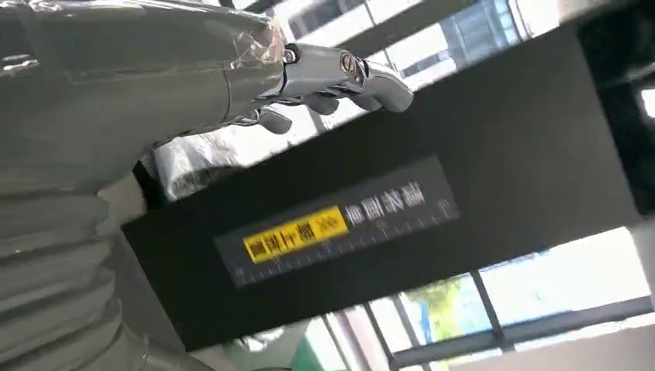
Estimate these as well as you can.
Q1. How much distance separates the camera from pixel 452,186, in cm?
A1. 22 cm

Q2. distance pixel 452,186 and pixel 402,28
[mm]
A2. 1639 mm

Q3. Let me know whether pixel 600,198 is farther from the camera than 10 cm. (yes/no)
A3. yes

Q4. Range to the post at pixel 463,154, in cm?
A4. 21 cm

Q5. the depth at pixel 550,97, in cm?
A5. 20 cm

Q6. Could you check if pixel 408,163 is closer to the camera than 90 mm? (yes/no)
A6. no

